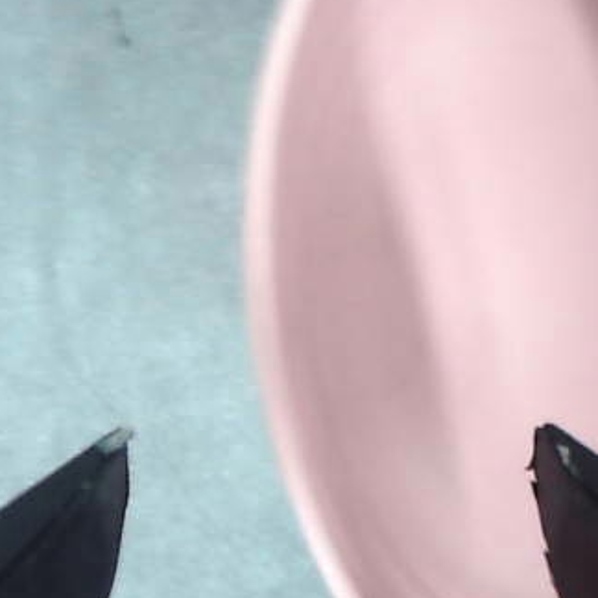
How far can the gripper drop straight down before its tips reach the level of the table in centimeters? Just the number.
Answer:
16.7
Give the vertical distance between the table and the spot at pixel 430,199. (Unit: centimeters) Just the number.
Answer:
5.2
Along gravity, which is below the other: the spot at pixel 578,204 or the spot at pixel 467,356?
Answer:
spot at pixel 578,204
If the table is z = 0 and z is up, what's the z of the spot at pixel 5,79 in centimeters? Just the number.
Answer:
0.0
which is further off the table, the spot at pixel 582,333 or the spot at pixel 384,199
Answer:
spot at pixel 384,199
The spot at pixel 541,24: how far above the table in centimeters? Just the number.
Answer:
3.6
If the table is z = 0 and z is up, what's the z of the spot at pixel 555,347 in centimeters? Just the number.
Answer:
4.2
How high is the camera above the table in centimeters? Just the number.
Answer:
27.7
